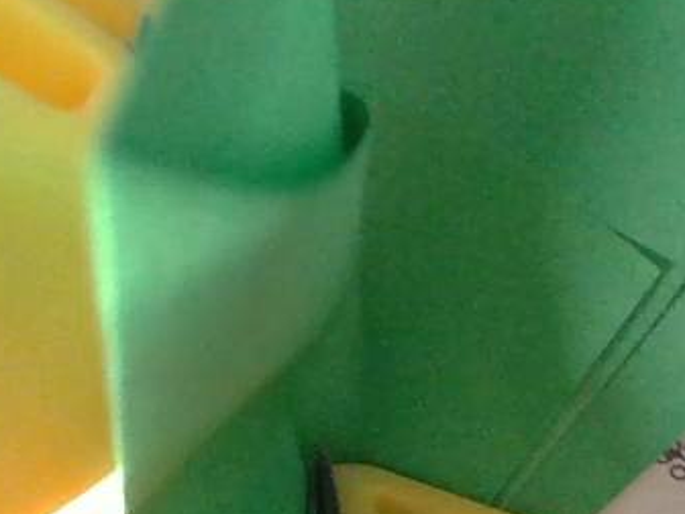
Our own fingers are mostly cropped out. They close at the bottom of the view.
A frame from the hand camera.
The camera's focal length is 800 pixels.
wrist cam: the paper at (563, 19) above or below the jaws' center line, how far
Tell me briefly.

The paper at (563, 19) is 2.2 in up.

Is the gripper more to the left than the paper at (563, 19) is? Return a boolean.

True

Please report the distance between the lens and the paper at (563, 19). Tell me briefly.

Somewhere near 2.8 in.

